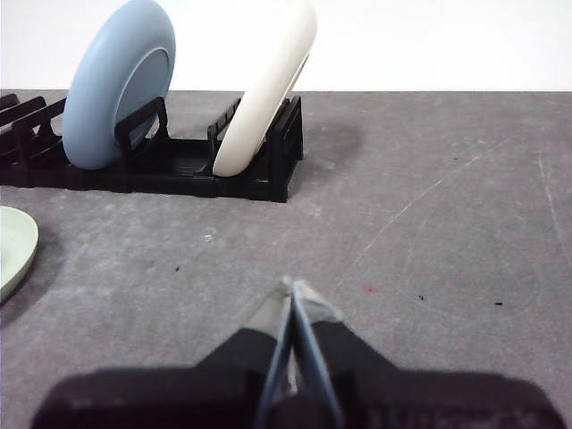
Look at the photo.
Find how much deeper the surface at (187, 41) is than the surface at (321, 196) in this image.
341 mm

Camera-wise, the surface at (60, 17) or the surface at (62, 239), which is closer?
the surface at (62, 239)

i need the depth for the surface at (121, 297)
313 mm

